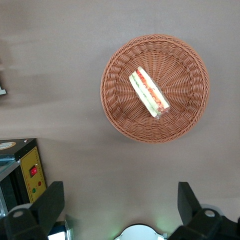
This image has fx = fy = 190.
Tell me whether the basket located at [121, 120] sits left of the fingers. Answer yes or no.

Yes

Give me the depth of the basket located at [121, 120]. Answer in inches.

Measured from the camera, the basket located at [121, 120] is 22.3 in away.

